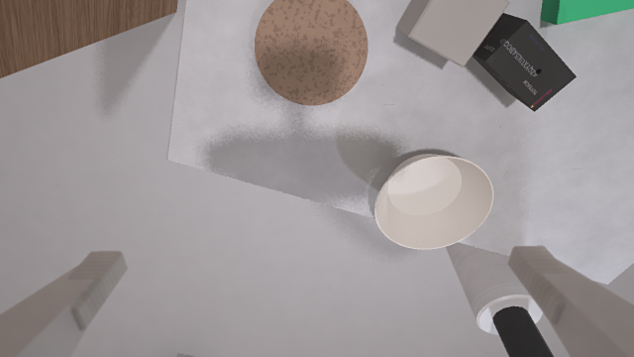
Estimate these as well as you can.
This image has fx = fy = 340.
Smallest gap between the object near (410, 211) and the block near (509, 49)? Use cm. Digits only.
6

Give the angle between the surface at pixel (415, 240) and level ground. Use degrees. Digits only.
64

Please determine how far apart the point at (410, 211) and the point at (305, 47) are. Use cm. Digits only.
22

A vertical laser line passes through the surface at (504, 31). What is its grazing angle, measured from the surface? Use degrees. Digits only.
0

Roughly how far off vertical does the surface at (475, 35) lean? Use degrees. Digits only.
90

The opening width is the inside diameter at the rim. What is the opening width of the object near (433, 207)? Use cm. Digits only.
12

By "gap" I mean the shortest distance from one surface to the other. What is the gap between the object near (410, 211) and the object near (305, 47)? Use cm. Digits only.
9

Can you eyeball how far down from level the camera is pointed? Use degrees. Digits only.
57

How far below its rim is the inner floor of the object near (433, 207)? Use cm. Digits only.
4

